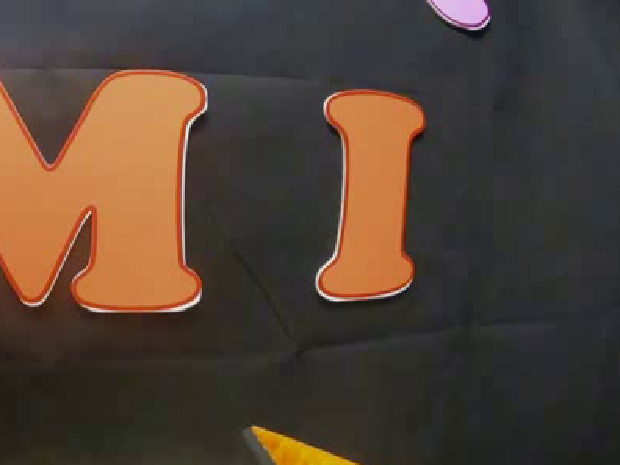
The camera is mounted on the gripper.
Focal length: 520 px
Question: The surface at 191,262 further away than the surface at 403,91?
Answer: no

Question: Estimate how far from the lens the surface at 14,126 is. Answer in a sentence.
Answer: It's roughly 43.9 cm from the lens.

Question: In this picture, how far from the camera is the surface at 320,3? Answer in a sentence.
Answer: I'd say 57.3 cm.

